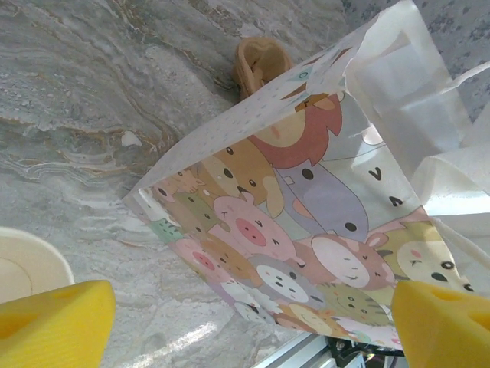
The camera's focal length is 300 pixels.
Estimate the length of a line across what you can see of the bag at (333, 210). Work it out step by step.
True span: about 28.9 cm
Edges: (223, 297), (464, 108)
Span in the image = sqrt((464 - 223)^2 + (297 - 108)^2) = 306 px
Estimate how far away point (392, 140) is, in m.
0.235
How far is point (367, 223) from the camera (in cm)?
14.1
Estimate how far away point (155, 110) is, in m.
0.353
